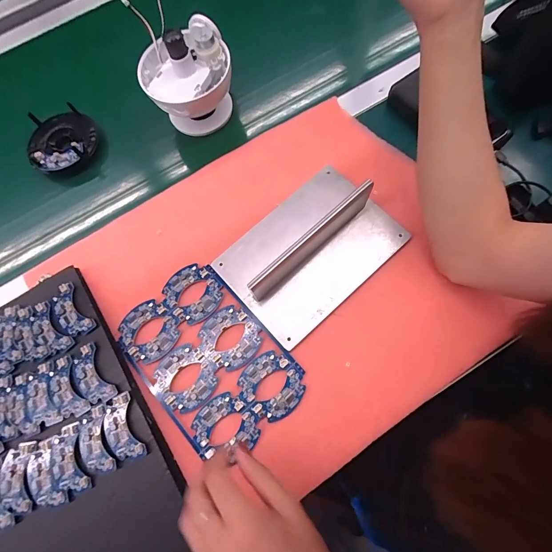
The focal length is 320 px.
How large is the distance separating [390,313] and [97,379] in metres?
0.324

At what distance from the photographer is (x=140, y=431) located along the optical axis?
13.01 inches

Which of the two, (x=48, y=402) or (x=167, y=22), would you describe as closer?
(x=48, y=402)

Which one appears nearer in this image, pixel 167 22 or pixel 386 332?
pixel 386 332

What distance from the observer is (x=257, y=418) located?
0.345 m

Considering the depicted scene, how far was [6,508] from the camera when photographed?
319 millimetres

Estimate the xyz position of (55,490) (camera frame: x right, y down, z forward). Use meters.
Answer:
(-0.216, 0.211, 0.318)

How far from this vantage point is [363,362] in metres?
0.358

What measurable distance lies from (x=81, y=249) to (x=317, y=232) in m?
0.307

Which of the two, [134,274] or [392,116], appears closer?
[134,274]

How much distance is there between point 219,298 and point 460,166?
0.958 ft

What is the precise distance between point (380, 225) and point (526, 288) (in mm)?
158

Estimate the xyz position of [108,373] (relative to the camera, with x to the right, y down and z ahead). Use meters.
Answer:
(-0.181, 0.105, 0.350)

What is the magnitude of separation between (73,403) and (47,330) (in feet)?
0.290

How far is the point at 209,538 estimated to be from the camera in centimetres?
22.7

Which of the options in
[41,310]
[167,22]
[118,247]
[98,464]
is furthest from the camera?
[167,22]

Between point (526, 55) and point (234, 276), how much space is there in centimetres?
48.5

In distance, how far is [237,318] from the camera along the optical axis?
0.375 metres

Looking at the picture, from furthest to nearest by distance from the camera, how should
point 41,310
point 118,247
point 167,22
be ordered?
1. point 167,22
2. point 118,247
3. point 41,310

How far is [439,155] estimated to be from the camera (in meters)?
0.328

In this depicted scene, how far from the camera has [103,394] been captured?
339mm

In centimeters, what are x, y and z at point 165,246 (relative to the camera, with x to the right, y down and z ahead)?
(-14.0, -3.7, 41.0)

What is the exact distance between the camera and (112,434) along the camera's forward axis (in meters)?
0.327
